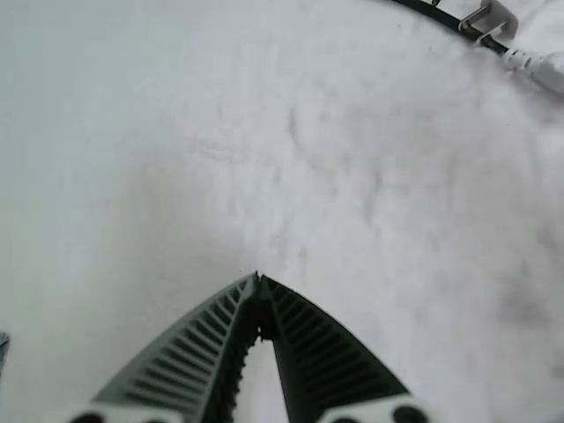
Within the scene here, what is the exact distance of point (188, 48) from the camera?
20.6 cm

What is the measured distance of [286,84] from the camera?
0.187m

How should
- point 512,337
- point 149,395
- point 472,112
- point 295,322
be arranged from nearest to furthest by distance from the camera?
point 149,395 → point 295,322 → point 512,337 → point 472,112

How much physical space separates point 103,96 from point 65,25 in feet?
0.188

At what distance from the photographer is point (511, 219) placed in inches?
5.91

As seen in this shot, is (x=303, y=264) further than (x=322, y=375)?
Yes

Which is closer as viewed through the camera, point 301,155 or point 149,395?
point 149,395

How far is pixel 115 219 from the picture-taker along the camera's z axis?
19.2 cm

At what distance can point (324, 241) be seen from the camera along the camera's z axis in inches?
6.50

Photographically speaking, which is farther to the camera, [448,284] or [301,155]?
[301,155]

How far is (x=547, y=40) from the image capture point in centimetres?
16.1

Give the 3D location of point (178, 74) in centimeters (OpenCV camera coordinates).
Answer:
(-4.8, -6.7, 20.4)

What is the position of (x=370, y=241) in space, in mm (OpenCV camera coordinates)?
(39, 14, 161)

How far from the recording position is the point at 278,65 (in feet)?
0.627

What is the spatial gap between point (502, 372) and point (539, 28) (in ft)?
0.445

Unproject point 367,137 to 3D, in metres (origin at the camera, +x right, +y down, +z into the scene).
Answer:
(0.040, -0.030, 0.172)

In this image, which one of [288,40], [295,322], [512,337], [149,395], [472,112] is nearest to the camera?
[149,395]

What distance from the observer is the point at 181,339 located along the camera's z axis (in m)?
0.100

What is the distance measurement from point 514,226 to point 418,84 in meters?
0.070

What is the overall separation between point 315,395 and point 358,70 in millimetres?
142

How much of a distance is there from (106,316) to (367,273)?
0.384ft

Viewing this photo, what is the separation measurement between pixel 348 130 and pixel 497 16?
3.03 inches

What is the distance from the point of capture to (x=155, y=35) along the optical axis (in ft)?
0.699
